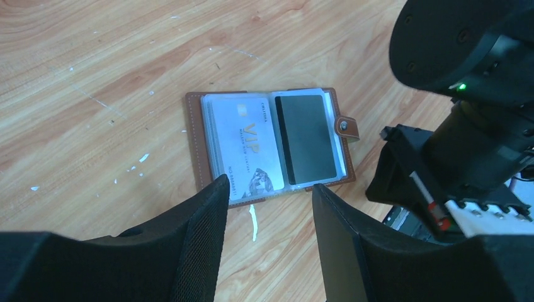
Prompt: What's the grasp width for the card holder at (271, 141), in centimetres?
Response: 9.6 centimetres.

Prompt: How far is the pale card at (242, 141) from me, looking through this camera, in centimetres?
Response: 23.6 centimetres.

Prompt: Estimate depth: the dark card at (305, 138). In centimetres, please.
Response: 26.4 centimetres.

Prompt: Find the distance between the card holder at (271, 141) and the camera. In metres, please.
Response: 0.249 metres.

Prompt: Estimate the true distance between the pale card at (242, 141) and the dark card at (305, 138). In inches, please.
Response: 2.5 inches.

